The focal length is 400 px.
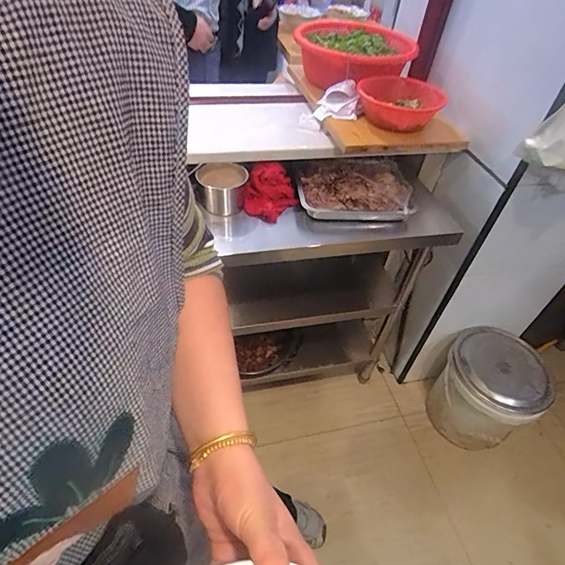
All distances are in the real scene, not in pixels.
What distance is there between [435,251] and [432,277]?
9.9cm

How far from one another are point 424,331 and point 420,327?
2.1 centimetres

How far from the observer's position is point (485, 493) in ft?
4.397

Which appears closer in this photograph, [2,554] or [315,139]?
[2,554]

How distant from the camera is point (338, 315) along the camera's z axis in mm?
1131

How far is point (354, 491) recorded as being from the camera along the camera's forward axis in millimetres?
1208

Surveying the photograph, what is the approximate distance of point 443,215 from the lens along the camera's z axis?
1013mm

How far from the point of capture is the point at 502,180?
92.3 centimetres

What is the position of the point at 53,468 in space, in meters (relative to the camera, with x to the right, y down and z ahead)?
(-0.110, 0.089, 0.189)

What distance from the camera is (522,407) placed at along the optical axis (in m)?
1.076

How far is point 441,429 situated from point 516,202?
0.791 meters

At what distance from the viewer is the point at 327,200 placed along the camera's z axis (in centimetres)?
94.5

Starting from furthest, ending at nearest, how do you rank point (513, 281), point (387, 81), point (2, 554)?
point (513, 281) > point (387, 81) > point (2, 554)

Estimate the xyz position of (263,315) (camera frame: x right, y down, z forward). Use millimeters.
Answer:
(-51, 90, 1092)

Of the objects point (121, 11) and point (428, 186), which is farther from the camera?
point (428, 186)

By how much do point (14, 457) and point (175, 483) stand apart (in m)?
0.274

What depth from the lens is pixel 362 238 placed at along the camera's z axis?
91.3 centimetres

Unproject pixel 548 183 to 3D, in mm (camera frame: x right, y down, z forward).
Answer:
(575, -215, 856)

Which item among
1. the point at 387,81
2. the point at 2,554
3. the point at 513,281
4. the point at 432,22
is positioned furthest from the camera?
the point at 513,281

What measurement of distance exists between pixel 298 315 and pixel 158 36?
944 millimetres

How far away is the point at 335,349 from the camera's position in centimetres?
136.8

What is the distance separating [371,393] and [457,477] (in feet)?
1.361

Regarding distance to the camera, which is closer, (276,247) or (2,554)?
(2,554)
